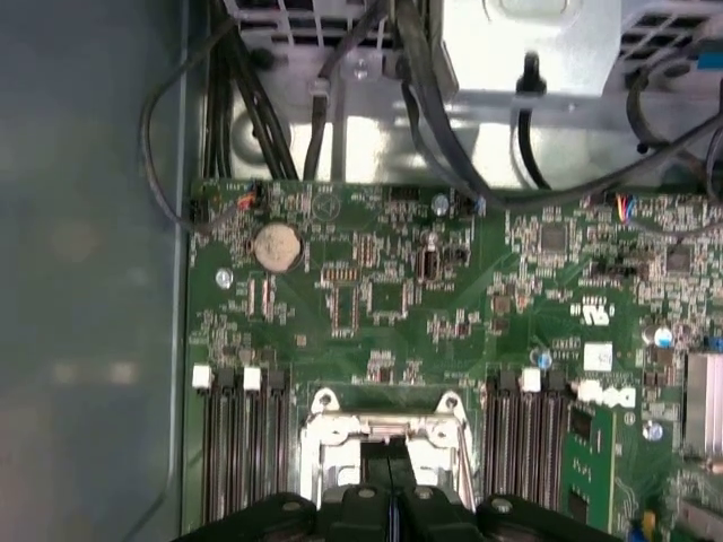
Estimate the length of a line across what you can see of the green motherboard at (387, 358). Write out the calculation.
Actual span ≈ 22.5 cm
Endpoints: (187, 355), (686, 364)
Span in pixels = √((686 - 187)² + (364 - 355)²) = 499 px
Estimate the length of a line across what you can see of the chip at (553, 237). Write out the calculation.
Actual span ≈ 1.3 cm
Endpoints: (553, 224), (553, 252)
Span in pixels = 252 - 224 = 28 px
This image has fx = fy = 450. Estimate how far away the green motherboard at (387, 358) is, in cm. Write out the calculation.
Distance = focal length · actual span / span in pixels = 450 · 22.5 / 499 = 20.3 cm
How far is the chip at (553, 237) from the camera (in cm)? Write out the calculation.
Distance = focal length · actual span / span in pixels = 450 · 1.3 / 28 = 20.9 cm
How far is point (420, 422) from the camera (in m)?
0.195
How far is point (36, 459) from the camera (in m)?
0.109
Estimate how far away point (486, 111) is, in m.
0.214
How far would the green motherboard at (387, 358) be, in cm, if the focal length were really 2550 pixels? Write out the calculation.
Distance = focal length · actual span / span in pixels = 2550 · 22.5 / 499 = 115.0 cm
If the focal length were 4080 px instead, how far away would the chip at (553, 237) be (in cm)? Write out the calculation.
Distance = focal length · actual span / span in pixels = 4080 · 1.3 / 28 = 189.4 cm
